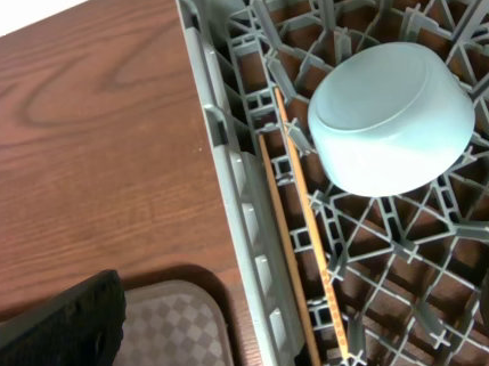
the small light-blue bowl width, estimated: 102 mm
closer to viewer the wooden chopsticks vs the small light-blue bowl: the small light-blue bowl
